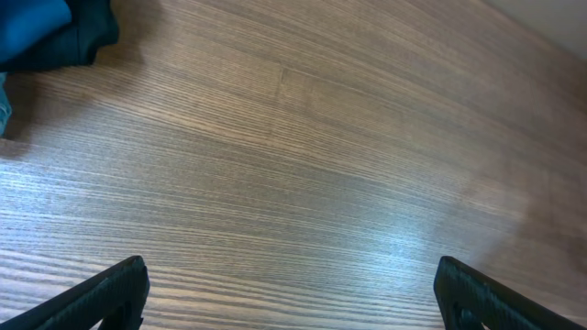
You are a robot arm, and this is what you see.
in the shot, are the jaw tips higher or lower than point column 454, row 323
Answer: Higher
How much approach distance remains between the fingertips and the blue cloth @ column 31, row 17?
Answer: Around 13.3 centimeters
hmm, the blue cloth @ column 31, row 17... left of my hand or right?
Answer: Left
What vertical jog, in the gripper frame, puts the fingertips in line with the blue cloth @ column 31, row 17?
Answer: 7.4 centimeters up
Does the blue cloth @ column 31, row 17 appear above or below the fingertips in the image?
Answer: Above
